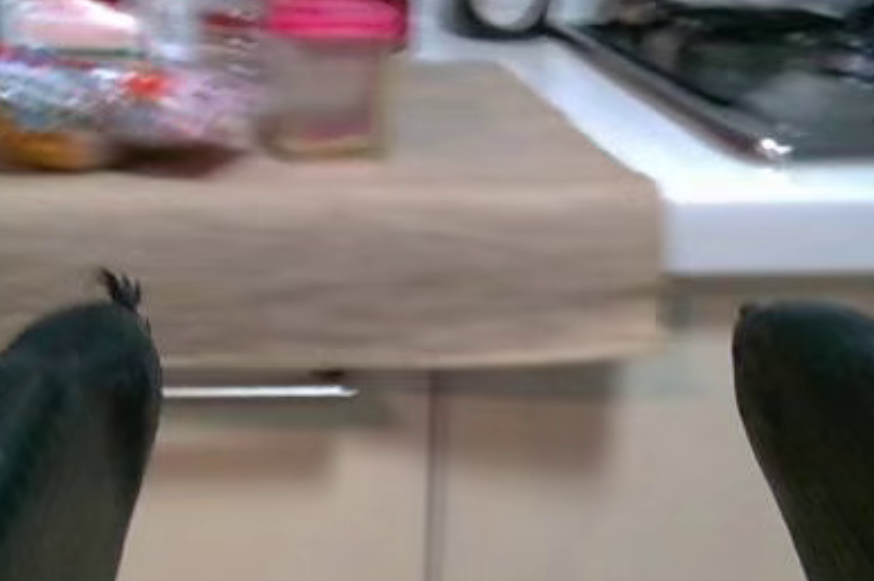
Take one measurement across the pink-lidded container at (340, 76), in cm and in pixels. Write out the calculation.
True size ≈ 5.3 cm
Edge pixels: (266, 75), (389, 78)
Size in pixels = √((389 - 266)² + (78 - 75)²) = 123 px
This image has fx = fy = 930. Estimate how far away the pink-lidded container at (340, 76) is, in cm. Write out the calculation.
Distance from the camera = focal length · true size / size in pixels = 930 · 5.3 / 123 = 40.1 cm
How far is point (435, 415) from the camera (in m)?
0.419
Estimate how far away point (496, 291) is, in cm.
37.1
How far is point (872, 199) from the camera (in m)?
0.383
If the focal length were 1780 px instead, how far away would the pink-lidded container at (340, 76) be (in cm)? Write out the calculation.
Distance from the camera = focal length · true size / size in pixels = 1780 · 5.3 / 123 = 76.7 cm
